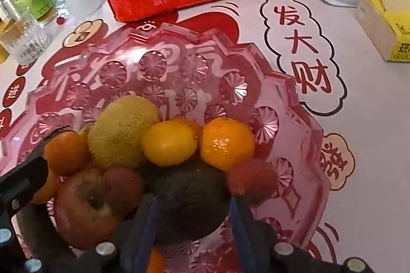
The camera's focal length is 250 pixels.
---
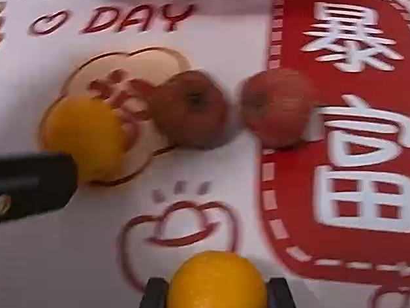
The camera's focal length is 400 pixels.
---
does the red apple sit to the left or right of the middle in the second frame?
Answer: right
